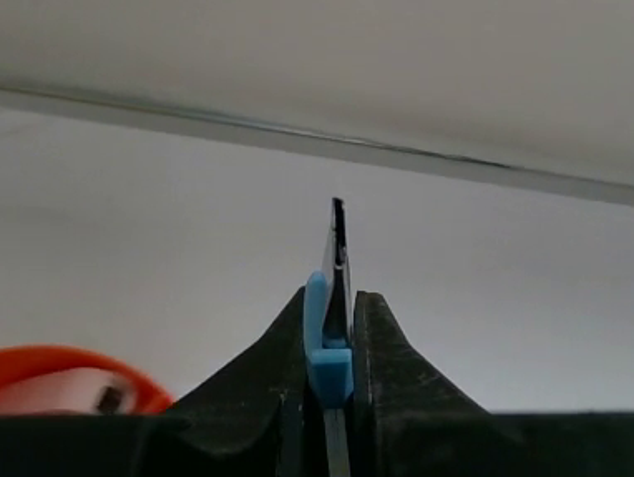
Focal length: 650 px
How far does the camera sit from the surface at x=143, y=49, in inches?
Approximately 17.8 inches

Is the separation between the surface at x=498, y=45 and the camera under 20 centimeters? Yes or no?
No

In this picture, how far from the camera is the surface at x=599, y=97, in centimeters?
Approximately 46.8 centimeters

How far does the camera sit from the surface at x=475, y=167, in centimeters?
Approximately 51.5 centimeters

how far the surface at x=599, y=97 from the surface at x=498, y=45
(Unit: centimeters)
Approximately 9.9 centimeters

